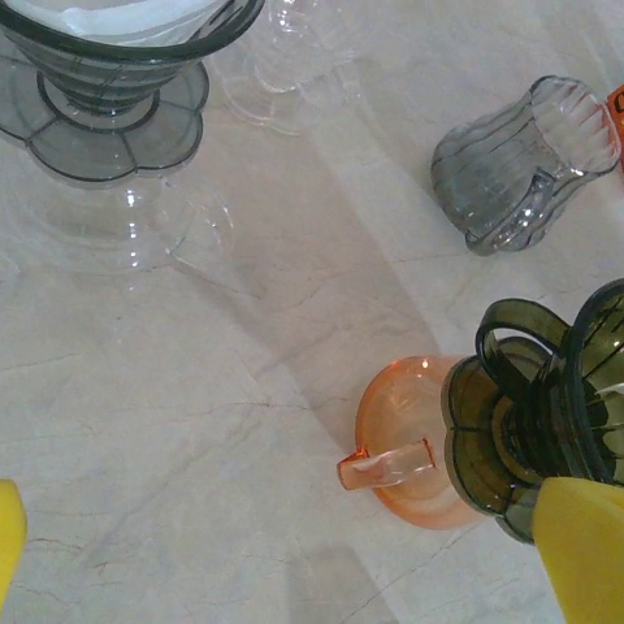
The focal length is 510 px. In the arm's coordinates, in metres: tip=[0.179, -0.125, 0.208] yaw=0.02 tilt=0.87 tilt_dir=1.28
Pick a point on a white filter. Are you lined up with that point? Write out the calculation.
White filter: pixel (116, 22)
Where the gripper would land if lowered vertically: (149, 506)
Offset right in the image: about -0.040 m
Offset up in the image: about 0.120 m
Image right, in the arm's axes = (cos(yaw), sin(yaw)) = (cos(0.02), sin(0.02)) = (1.000, 0.020)
Image up, in the arm's axes = (-sin(yaw), cos(yaw)) = (-0.020, 1.000)
Move = offset right * image right + offset up * image up = -0.040 * (1.000, 0.020) + 0.120 * (-0.020, 1.000) = (-0.042, 0.119) m
New position = tip + move = (0.179, -0.125) + (-0.042, 0.119) = (0.137, -0.006) m
Length of the move = sqrt((-0.042)^2 + 0.119^2) = 0.126 m
Lined up (within 0.02 m)? 0.126 >= 0.02, so no
